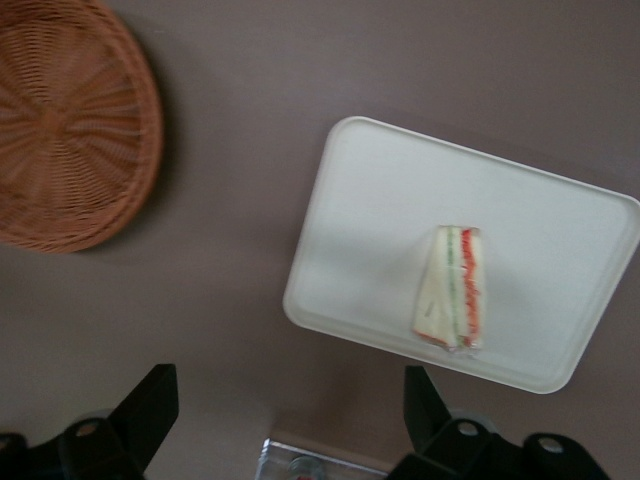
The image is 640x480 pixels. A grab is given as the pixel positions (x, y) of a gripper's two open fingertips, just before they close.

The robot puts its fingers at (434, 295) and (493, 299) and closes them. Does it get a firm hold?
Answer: Yes

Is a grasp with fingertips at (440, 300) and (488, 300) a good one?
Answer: Yes

